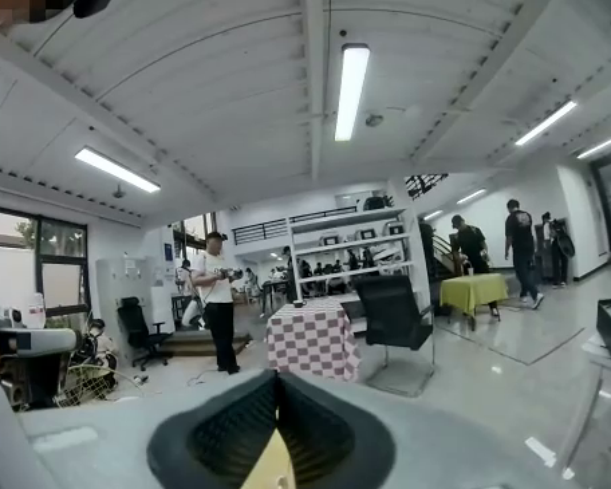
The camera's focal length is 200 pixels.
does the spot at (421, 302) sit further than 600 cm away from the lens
No.
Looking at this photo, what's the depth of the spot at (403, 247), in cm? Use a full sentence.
The estimated depth of the spot at (403, 247) from the camera is 361.7 cm.
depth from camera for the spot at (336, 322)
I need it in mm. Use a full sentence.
In this image, the depth of the spot at (336, 322) is roughly 1522 mm.
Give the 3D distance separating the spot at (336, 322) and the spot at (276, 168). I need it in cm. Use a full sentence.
The straight-line distance between the spot at (336, 322) and the spot at (276, 168) is 292.3 cm.
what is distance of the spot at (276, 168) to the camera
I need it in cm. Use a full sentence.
The spot at (276, 168) appears at a camera distance of 354.8 cm.
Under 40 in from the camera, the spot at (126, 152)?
No.
